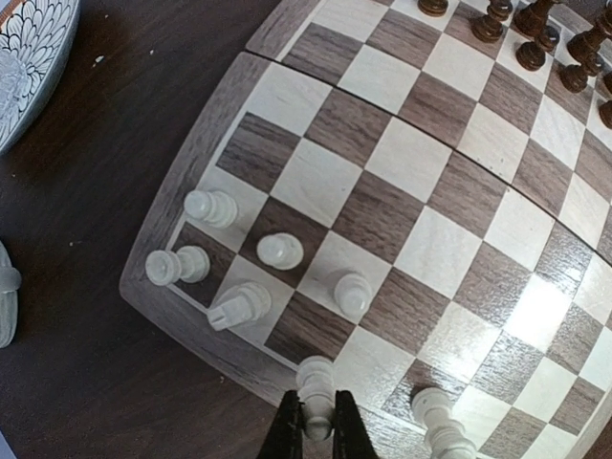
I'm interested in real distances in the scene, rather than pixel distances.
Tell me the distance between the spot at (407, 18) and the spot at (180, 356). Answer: Around 22.4 cm.
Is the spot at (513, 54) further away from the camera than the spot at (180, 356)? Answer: No.
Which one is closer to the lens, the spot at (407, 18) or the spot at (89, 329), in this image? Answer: The spot at (407, 18).
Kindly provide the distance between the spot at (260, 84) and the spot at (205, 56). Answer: Around 6.7 cm.
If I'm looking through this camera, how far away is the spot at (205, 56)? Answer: Around 17.3 cm.
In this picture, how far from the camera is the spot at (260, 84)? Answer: Around 14.1 cm.
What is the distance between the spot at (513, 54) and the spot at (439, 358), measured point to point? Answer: Around 15.7 cm.
